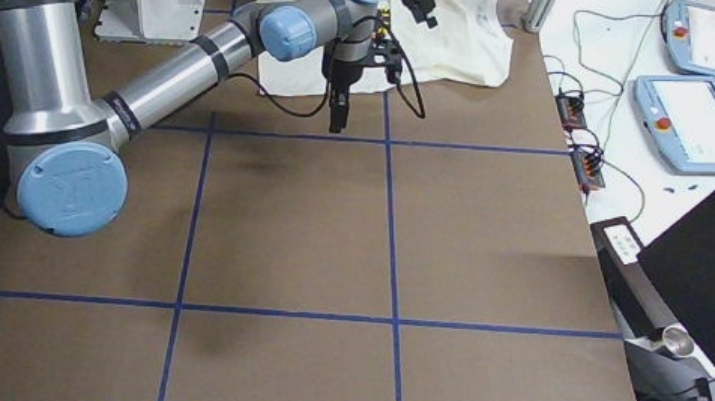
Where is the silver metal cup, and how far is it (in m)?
(676, 337), 1.068 m
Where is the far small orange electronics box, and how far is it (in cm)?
(570, 107), 138.0 cm
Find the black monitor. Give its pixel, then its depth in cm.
(709, 266), 86.5 cm
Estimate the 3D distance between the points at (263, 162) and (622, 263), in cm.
75.1
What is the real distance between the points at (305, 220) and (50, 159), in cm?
61.6
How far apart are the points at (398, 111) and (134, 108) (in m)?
0.684
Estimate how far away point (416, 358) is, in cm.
96.7
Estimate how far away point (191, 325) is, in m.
1.002
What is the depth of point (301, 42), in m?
0.782
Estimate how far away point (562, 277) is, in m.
1.056
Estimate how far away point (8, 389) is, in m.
0.939
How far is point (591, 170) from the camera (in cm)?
127.7
